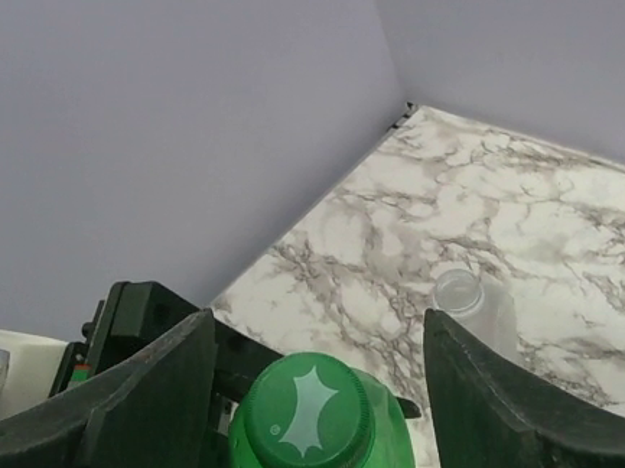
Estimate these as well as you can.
Q1. In 'from the camera, the green bottle at 324,461 is on the ___ of the small bottle at 477,302', which option is correct, right or left?
A1. left

Q2. Viewing this photo the right way up, on which side of the small bottle at 477,302 does the cap at 308,405 appear: right or left?
A2. left

Q3. Would it be incorrect to say the small bottle at 477,302 sits farther from the lens than the green bottle at 324,461?
A3. no

Q4. To make the small bottle at 477,302 as far from the camera as the green bottle at 324,461, which way would the small bottle at 477,302 need to move, away from the camera or toward the camera?
A4. toward the camera

Q5. Would a line sliding down from the top of the photo reach the green bottle at 324,461 before the small bottle at 477,302?
A5. no

